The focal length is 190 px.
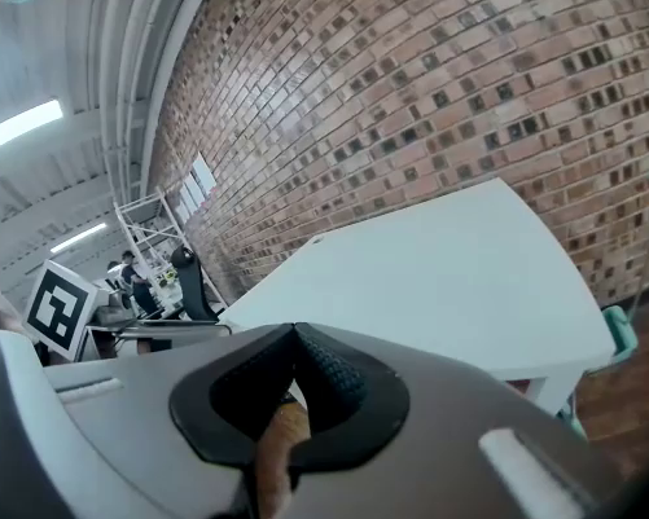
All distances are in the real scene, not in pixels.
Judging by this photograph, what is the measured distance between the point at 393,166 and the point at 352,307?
531 millimetres

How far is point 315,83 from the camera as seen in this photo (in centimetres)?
57.1

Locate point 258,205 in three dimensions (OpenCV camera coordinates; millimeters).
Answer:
(-395, -325, 1101)

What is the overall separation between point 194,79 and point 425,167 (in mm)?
1469

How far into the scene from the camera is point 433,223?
0.481m

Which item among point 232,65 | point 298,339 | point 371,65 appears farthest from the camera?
point 232,65

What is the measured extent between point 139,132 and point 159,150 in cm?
74.8

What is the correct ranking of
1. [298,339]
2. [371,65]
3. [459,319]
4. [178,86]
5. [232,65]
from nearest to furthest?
[298,339], [459,319], [371,65], [232,65], [178,86]

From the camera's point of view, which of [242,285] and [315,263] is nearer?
[315,263]

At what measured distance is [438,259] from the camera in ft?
1.151

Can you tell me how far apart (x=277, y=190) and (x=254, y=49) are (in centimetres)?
72.3

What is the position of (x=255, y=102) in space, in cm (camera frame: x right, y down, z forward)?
(-31.1, -75.1, 72.1)

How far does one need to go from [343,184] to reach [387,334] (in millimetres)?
647

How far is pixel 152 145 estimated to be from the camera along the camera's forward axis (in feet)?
5.107

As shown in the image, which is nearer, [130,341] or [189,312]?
[130,341]

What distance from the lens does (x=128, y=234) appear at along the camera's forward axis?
1.606 m

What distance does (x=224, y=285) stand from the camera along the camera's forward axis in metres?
2.155

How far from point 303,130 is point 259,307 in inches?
27.90

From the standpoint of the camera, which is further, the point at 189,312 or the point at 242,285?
the point at 242,285

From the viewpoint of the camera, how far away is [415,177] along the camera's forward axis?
0.624 m

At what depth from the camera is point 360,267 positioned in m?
0.480

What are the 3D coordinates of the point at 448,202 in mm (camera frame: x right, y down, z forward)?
(377, -158, 535)

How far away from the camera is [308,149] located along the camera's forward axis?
750 millimetres
